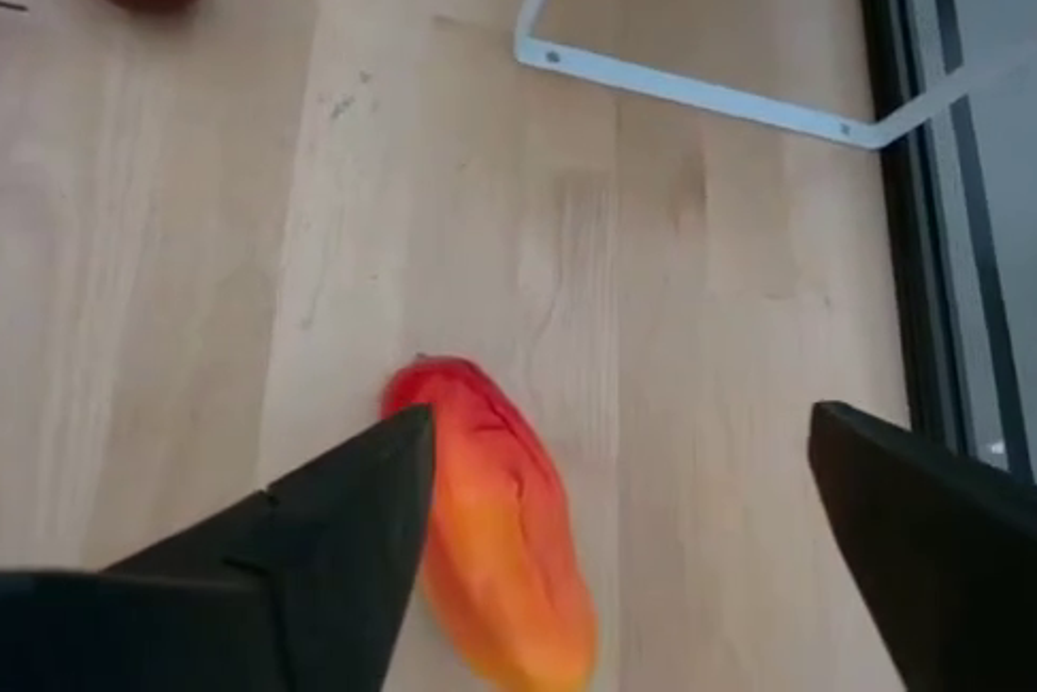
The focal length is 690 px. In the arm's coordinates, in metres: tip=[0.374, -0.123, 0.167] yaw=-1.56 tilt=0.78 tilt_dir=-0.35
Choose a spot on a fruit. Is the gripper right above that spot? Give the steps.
Fruit: at (499, 539)
Going straight down, the gripper lands at: (464, 498)
Gap right in the image ≈ 0.011 m
Gap up in the image ≈ -0.011 m
Image right, in the arm's axes = (cos(yaw), sin(yaw)) = (cos(-1.56), sin(-1.56)) = (0.011, -1.000)
Image up, in the arm's axes = (-sin(yaw), cos(yaw)) = (1.000, 0.011)
Move = gap right × image right + gap up × image up = 0.011 × (0.011, -1.000) + (-0.011) × (1.000, 0.011) = (-0.011, -0.011) m
Target = tip + move = (0.374, -0.123) + (-0.011, -0.011) = (0.363, -0.134) m
Distance to move = √((-0.011)² + (-0.011)²) = 0.016 m
Lined up (within 0.02 m)? 0.016 < 0.02, so yes
